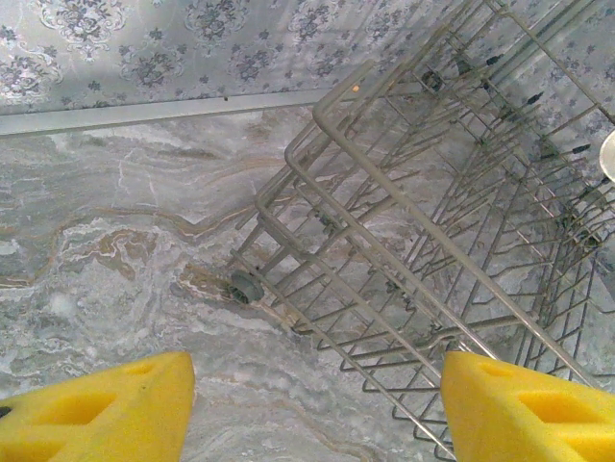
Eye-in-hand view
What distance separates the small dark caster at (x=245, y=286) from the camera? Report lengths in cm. Close to 34.8 cm.
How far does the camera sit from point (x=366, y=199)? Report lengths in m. Its depth is about 0.491 m.
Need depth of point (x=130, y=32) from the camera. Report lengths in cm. Depth: 34.3 cm.
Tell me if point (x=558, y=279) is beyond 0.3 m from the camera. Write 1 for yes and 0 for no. 1
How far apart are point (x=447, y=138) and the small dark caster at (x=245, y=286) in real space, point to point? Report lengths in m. Roughly 0.434 m in a straight line.
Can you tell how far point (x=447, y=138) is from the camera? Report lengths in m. Somewhere near 0.610 m.
